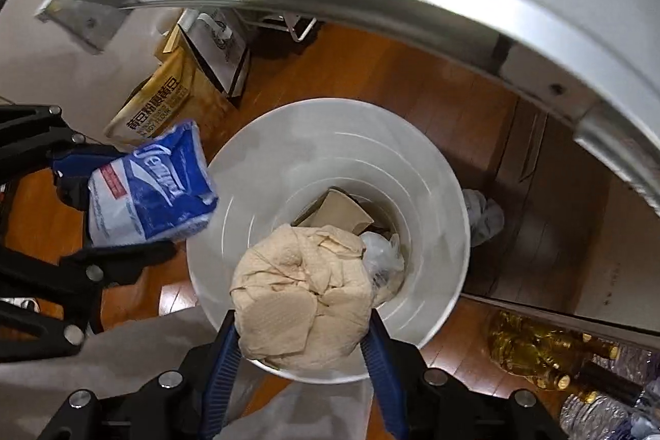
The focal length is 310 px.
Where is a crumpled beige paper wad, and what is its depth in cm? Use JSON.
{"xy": [301, 294], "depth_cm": 10.5}
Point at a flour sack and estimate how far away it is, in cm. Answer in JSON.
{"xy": [156, 106], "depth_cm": 61.1}
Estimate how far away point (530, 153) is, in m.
0.42
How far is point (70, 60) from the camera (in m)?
0.42
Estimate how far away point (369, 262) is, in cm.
40.2
